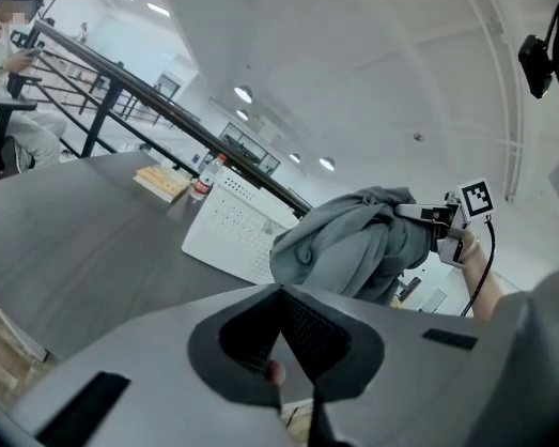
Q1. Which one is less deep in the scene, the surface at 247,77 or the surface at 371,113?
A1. surface at 371,113

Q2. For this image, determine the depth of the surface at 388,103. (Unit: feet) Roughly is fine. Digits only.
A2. 7

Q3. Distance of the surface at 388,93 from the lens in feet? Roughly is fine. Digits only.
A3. 7

